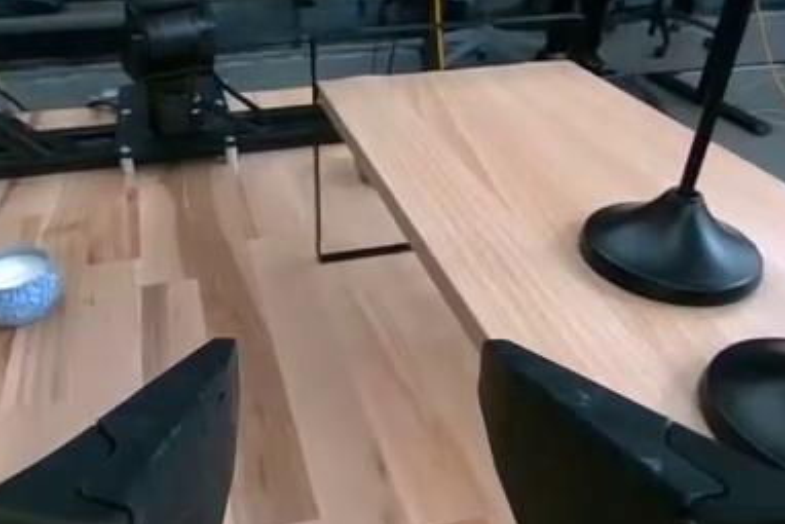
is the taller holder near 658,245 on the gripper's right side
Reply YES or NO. YES
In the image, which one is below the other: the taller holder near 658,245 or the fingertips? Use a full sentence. The fingertips appear below the taller holder near 658,245 in the image.
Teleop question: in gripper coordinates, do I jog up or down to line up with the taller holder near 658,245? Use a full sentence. In the gripper frame, the vertical direction toward the taller holder near 658,245 is down.
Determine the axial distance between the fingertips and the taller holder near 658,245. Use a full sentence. Projected onto the approach axis, the distance from the fingertips to the taller holder near 658,245 comes to 5.9 inches.
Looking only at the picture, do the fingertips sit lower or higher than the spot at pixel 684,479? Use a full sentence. In the picture, the fingertips appear higher than the spot at pixel 684,479.
